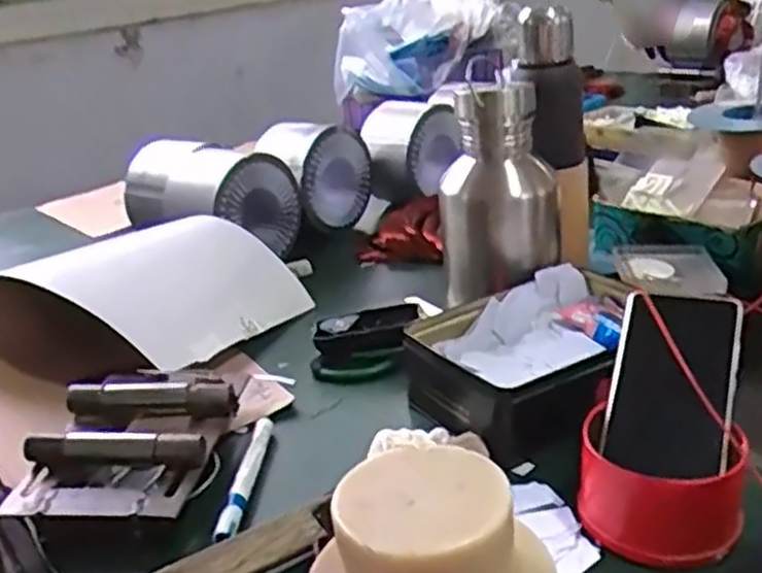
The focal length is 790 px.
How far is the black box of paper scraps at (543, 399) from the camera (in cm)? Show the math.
Edges: (405, 370), (612, 370)
Actual size across the line of sight: about 17.9 cm
Size in pixels = 612 - 405 = 207 px
Depth = focal length * actual size / size in pixels = 790 * 17.9 / 207 = 68.3 cm
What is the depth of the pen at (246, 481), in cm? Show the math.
Edges: (269, 418), (221, 540)
Actual size across the line of sight: about 10.1 cm
Size in pixels = sqrt((269 - 221)^2 + (540 - 418)^2) = 131 px
Depth = focal length * actual size / size in pixels = 790 * 10.1 / 131 = 60.9 cm
